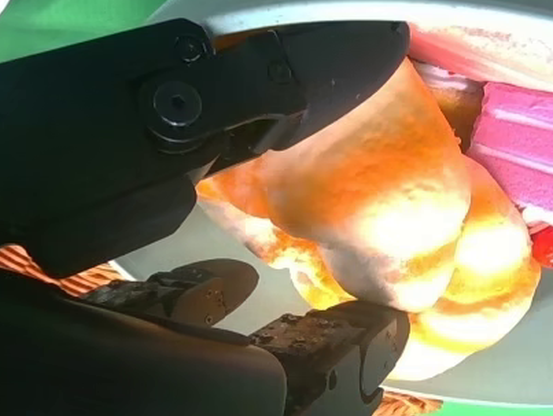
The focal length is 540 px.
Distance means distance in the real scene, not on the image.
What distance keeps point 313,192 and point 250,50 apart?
0.042 metres

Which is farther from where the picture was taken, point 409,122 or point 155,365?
point 409,122

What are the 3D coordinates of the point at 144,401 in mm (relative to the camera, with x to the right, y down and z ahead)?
(-15, 22, 60)

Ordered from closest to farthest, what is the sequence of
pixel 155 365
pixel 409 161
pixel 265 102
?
1. pixel 155 365
2. pixel 265 102
3. pixel 409 161

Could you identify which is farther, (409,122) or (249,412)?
(409,122)

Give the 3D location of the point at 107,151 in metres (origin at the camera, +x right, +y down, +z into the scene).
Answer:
(-0.023, -0.007, 0.073)

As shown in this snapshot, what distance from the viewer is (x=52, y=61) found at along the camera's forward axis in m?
0.074

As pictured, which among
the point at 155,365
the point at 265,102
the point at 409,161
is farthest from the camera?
the point at 409,161

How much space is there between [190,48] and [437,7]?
0.036 meters

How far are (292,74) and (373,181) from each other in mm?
36

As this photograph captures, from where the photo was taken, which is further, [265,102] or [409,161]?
[409,161]

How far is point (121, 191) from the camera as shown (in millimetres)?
73

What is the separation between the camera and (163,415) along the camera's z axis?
6.1cm

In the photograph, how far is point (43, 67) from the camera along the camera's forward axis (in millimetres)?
73

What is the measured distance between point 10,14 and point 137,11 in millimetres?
58

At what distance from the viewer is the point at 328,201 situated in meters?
0.117

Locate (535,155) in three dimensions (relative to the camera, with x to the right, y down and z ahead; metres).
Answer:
(0.060, -0.012, 0.122)

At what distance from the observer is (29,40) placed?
9.11 inches

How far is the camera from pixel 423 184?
11.3cm

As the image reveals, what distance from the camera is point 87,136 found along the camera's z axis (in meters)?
0.072

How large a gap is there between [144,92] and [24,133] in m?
0.016

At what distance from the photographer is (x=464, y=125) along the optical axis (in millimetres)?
133
